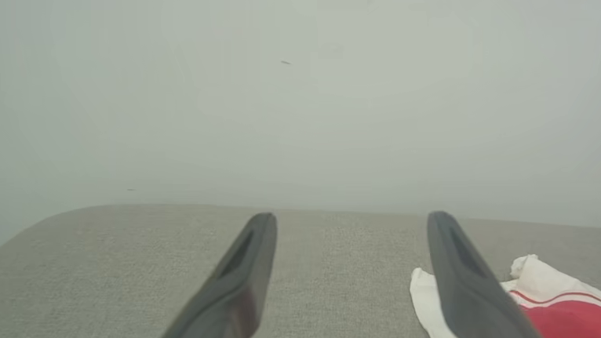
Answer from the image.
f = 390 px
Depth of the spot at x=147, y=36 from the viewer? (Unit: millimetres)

Approx. 607 millimetres

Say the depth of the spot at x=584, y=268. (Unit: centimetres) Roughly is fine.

Approx. 36 centimetres

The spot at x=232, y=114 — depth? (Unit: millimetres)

Approx. 635 millimetres

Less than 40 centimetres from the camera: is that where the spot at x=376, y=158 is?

No

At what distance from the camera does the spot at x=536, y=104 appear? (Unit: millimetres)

Approx. 568 millimetres

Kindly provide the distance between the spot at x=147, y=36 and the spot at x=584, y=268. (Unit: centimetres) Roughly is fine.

Approx. 64 centimetres

